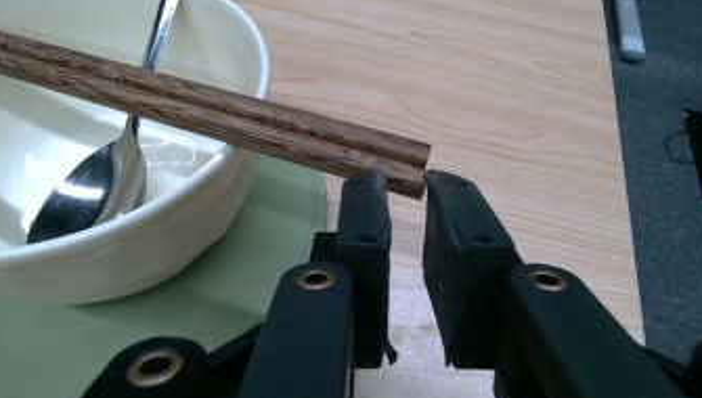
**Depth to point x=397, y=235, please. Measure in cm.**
18.7

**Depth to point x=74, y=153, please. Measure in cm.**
18.4

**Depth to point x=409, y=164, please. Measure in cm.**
10.4

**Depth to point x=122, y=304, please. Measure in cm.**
15.8

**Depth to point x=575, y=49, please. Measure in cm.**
27.2

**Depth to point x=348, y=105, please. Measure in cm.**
23.1

